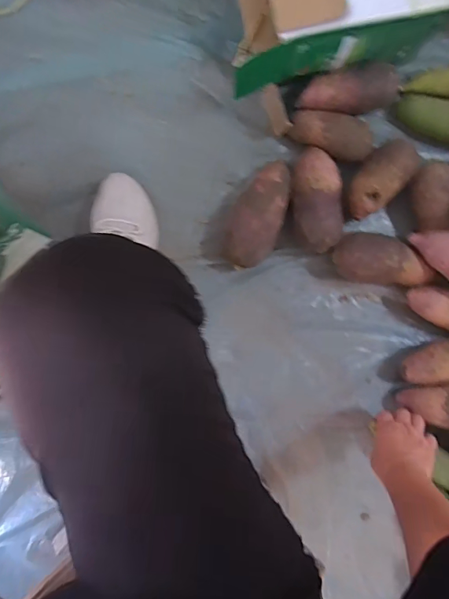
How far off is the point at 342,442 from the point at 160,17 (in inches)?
28.98

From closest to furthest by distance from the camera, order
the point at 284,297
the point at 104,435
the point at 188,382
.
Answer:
the point at 104,435, the point at 188,382, the point at 284,297

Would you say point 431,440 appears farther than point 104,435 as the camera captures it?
Yes

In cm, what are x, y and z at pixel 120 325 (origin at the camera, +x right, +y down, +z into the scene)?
(-6.8, 1.7, 27.1)

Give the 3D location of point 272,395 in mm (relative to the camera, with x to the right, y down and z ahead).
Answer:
(77, 154, 666)

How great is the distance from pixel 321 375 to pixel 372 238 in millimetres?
236

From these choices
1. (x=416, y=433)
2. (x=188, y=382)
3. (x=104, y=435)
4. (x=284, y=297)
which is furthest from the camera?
(x=284, y=297)

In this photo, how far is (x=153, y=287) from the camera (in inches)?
11.19

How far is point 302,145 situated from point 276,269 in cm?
20.0

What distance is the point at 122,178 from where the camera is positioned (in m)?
0.613

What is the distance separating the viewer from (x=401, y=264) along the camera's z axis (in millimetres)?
626

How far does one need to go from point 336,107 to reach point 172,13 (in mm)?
290

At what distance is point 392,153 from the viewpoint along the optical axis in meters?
0.638

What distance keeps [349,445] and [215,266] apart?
0.377 meters

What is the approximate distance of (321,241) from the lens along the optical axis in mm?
631

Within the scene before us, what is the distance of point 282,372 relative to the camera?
67.5 cm

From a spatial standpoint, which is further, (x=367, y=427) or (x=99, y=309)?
(x=367, y=427)

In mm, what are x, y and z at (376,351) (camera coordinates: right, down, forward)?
(254, 86, 691)

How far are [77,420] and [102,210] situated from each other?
406mm

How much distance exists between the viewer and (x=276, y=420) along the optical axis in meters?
0.666

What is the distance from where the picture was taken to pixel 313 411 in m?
0.685

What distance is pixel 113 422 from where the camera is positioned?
0.265m

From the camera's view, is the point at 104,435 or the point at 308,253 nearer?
the point at 104,435
